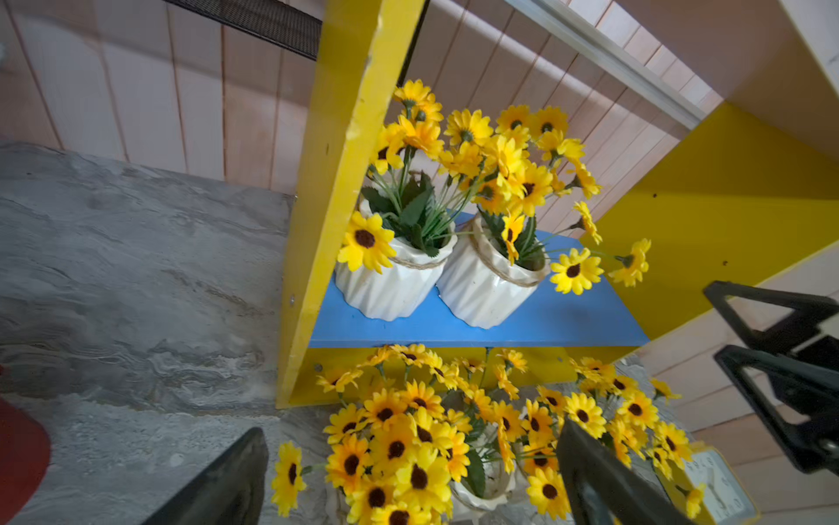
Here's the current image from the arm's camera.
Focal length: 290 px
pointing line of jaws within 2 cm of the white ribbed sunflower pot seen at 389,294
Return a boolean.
False
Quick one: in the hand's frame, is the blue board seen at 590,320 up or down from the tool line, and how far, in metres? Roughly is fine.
Shift 0.15 m down.
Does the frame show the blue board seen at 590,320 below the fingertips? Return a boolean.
False.
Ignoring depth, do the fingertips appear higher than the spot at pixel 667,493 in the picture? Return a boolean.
True.
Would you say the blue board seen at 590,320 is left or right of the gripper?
My answer: right.
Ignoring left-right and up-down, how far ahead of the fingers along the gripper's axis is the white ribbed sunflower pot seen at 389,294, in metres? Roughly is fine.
0.14 m along the approach axis.
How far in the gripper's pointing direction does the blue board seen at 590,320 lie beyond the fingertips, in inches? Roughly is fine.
Approximately 10 in.
